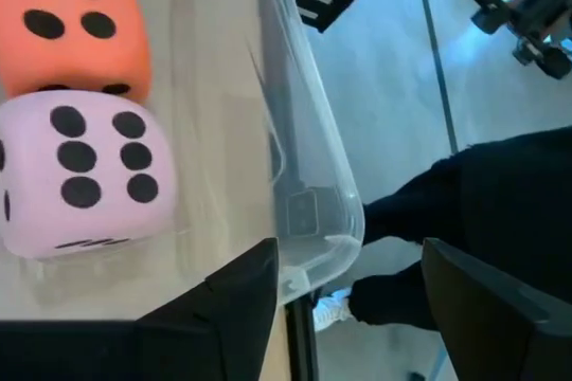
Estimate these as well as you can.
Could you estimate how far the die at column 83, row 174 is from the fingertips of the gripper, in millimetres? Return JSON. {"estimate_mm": 145}
